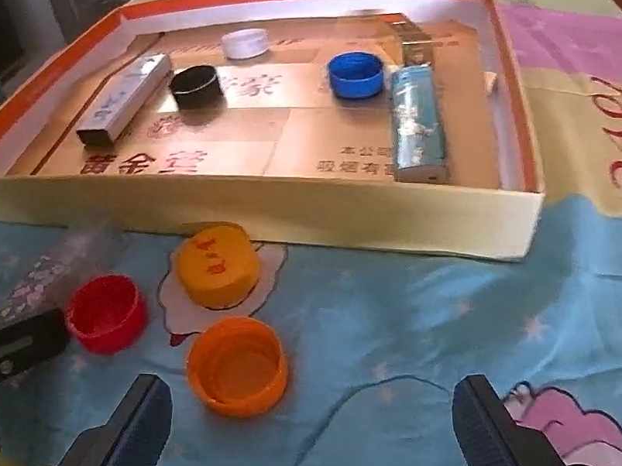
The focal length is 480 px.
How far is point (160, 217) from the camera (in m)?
0.186
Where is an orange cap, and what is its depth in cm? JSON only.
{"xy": [236, 362], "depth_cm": 14.5}
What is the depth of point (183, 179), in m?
0.166
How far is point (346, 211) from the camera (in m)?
0.162
